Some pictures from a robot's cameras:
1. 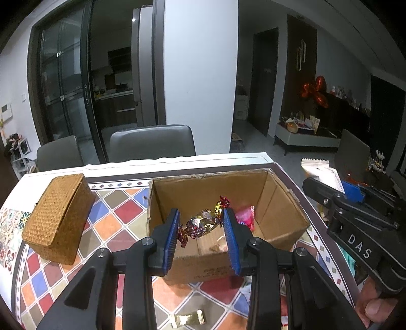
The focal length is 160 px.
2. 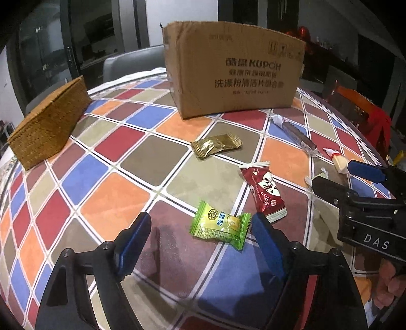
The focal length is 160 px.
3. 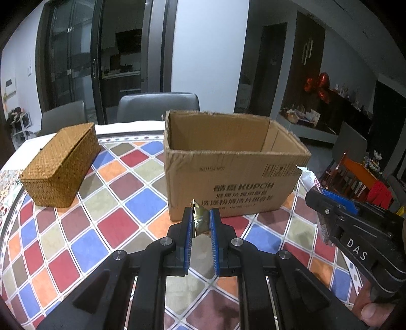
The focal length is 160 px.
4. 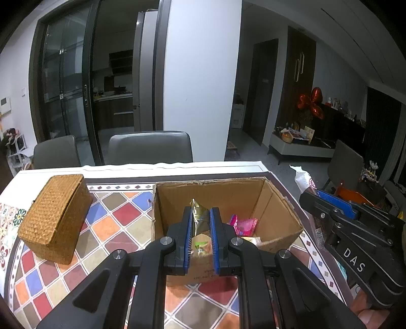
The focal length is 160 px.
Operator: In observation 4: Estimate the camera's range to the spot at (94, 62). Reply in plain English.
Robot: Roughly 2102 millimeters from the viewpoint.
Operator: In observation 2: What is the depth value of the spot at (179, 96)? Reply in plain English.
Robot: It's about 202 millimeters away.
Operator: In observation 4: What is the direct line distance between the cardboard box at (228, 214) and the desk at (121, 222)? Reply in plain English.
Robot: Around 277 millimeters, point to point.
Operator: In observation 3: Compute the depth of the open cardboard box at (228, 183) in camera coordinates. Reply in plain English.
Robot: Its depth is about 218 millimeters.
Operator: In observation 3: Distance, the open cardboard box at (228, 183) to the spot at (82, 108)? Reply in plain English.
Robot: ~846 millimeters
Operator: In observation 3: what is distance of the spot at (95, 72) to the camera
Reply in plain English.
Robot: Around 984 millimeters.
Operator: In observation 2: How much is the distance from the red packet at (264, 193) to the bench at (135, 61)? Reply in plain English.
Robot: Best guess: 698 millimeters.
